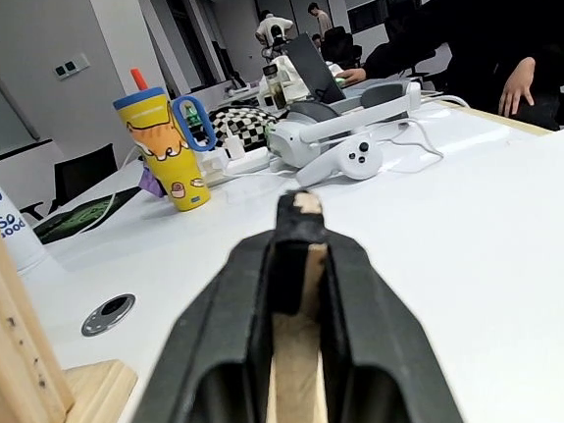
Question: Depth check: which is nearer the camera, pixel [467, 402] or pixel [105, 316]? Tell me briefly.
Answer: It looks like pixel [467, 402] is nearer.

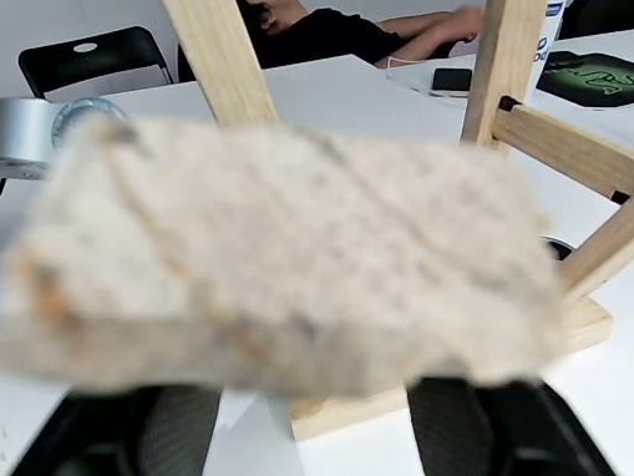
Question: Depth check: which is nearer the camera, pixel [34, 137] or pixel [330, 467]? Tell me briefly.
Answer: It looks like pixel [330, 467] is nearer.

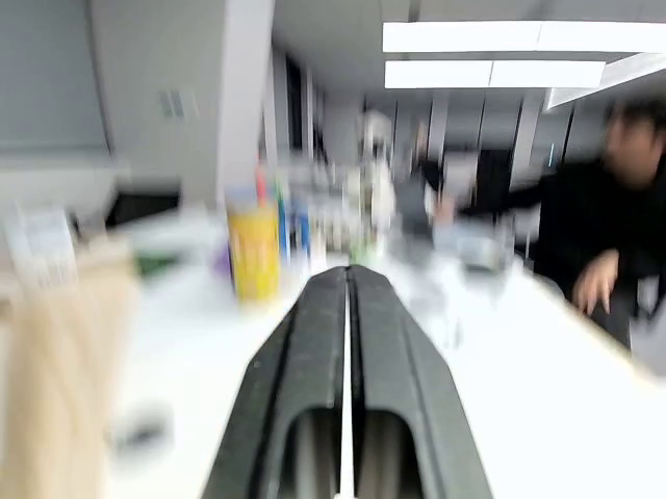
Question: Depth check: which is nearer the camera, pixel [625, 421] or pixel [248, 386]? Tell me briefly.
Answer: It looks like pixel [248, 386] is nearer.

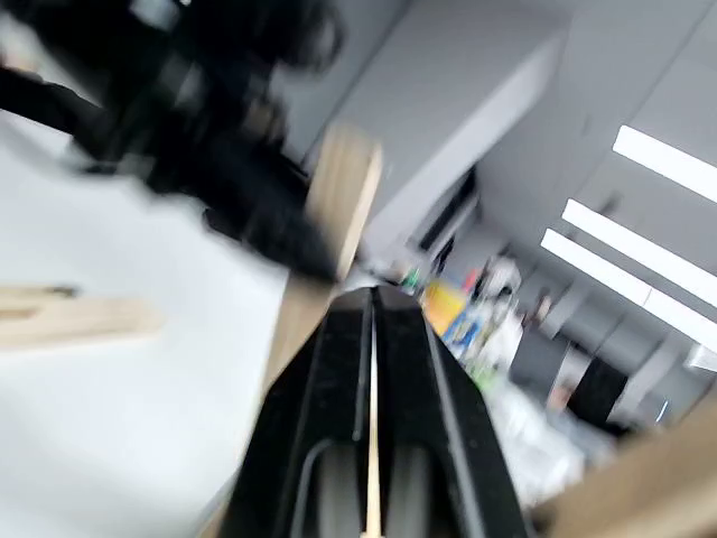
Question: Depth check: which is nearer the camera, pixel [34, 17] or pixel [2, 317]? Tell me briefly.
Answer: It looks like pixel [34, 17] is nearer.

